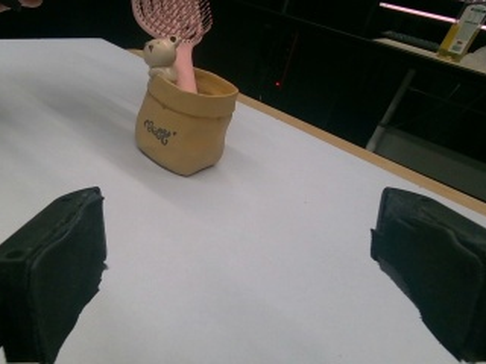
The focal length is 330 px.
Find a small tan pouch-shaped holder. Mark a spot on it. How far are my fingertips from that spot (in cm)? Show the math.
Where the fingertips would meet: at (238, 201), depth: about 11.2 cm
Small tan pouch-shaped holder: at (183, 117), depth: about 26.6 cm
Ahead = object depth - fingertip depth = 26.6 - 11.2 = 15.4 cm
Right of the fingertips: about -3.2 cm
Down from the fingertips: about -5.8 cm
Straight-line distance = sqrt(ahead^2 + right^2 + down^2) = sqrt(15.4^2 + (-3.2)^2 + (-5.8)^2) = 16.8 cm
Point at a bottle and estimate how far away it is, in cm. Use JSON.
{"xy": [459, 41], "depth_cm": 104.1}
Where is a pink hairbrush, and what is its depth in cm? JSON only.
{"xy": [179, 18], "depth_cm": 30.2}
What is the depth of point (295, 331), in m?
0.186
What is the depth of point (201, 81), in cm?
31.3
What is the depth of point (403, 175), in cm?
44.2
